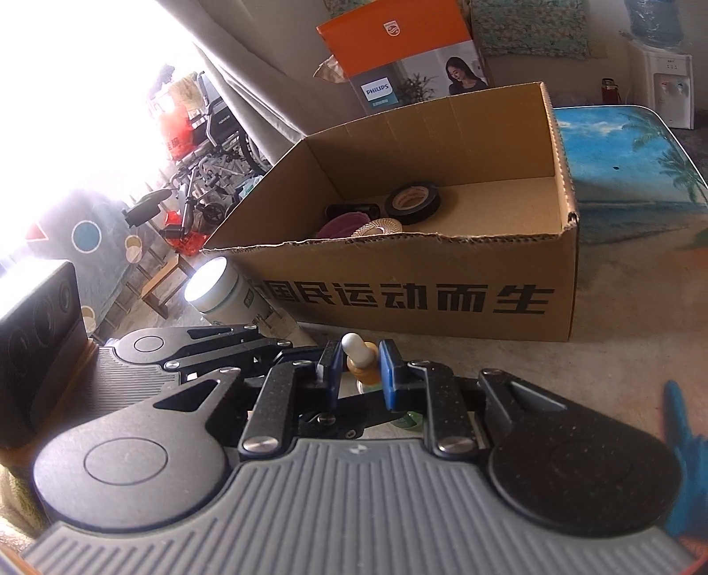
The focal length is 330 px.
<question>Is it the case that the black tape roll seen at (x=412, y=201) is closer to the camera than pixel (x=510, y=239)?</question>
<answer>No.</answer>
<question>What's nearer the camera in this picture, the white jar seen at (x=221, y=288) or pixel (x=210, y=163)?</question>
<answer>The white jar seen at (x=221, y=288).</answer>
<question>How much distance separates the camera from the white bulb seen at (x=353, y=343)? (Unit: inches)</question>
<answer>5.4 inches.</answer>
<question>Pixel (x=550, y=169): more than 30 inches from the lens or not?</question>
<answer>No.</answer>
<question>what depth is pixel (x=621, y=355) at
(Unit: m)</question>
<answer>0.174 metres.</answer>
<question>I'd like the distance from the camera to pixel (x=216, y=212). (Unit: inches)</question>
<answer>76.0 inches.</answer>
